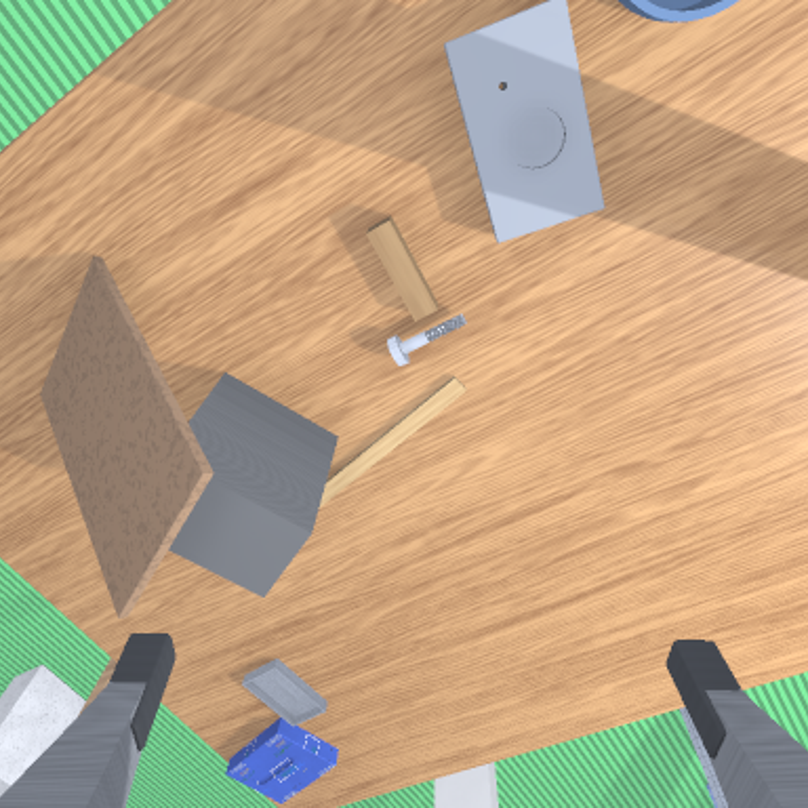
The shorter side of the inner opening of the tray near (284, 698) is 3.9 centimetres.
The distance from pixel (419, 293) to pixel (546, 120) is 11.3 centimetres.
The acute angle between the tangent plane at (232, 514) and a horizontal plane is 0 deg.
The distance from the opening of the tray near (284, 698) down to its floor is 0.9 centimetres.
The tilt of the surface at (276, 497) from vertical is 0 deg.
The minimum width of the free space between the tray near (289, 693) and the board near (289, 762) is 0.9 centimetres.
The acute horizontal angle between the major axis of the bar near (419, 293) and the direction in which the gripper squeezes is 60 deg.
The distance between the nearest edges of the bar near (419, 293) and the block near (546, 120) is 4.8 centimetres.
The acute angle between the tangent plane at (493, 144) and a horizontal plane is 0 deg.
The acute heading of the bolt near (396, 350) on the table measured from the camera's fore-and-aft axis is 57 deg.
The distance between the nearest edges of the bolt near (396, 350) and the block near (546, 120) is 4.9 centimetres.
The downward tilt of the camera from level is 62 deg.
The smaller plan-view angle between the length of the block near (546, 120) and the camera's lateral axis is 71 deg.
